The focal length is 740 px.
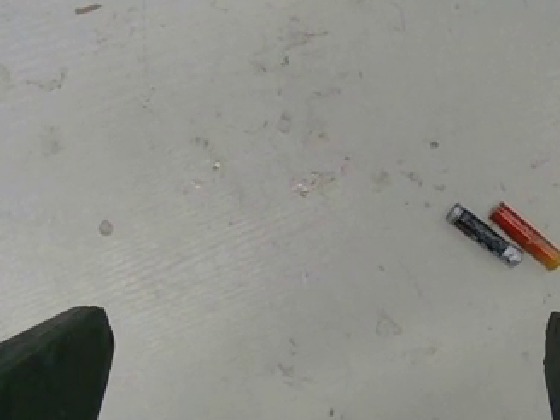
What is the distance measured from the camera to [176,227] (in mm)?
362

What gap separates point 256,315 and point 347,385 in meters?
0.055

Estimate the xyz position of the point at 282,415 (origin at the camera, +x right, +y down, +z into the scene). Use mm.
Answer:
(2, 98, 349)

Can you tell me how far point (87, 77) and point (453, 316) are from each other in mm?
214

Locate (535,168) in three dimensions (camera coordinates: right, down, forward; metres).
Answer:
(0.133, -0.022, 0.373)

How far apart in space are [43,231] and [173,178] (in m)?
0.065

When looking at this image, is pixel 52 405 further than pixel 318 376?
No

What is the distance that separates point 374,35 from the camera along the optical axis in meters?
0.382

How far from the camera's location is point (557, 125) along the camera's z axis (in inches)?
14.85

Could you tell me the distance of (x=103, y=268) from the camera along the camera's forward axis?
1.174ft

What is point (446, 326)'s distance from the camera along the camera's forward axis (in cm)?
35.8

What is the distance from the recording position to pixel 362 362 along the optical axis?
1.161 feet

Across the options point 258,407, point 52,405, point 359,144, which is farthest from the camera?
point 359,144

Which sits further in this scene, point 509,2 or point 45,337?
point 509,2

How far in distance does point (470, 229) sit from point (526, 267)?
3.6 cm

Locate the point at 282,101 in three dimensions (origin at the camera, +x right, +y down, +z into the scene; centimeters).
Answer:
(0.2, -5.4, 37.5)

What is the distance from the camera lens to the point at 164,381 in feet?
1.148

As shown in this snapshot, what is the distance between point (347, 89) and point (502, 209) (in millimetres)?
99

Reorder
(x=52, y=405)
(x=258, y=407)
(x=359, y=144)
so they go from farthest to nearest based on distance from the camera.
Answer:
1. (x=359, y=144)
2. (x=258, y=407)
3. (x=52, y=405)

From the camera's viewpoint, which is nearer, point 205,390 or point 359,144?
point 205,390

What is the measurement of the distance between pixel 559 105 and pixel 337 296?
0.155m

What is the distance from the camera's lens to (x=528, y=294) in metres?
0.362

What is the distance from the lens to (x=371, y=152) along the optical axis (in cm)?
37.2
